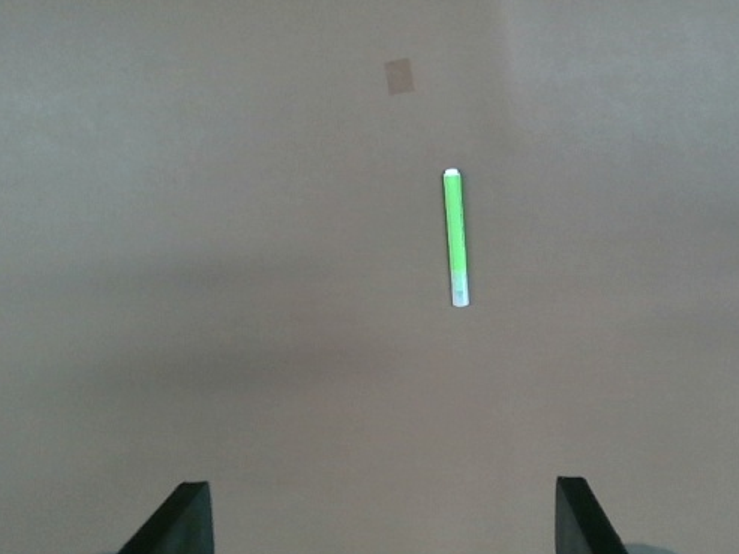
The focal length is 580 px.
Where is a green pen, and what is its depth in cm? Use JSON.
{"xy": [454, 238], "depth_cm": 56.0}
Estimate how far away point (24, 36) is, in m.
0.531
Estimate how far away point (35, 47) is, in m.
0.533
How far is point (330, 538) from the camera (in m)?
0.625
